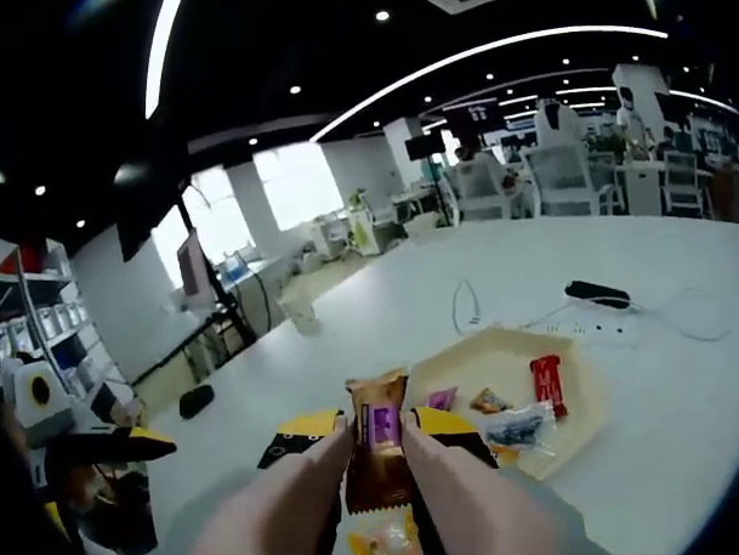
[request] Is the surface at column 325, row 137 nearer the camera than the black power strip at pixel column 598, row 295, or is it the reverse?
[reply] The black power strip at pixel column 598, row 295
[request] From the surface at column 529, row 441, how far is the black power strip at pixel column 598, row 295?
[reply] ~265 mm
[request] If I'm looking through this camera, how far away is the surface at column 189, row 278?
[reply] ~734 mm
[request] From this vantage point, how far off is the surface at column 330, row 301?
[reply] ~685 mm
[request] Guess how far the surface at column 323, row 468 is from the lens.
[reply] ~66 mm
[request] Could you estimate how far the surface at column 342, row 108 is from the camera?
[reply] ~4127 mm
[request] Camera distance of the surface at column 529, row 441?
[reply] ~152 mm
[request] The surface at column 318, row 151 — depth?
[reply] ~5303 mm
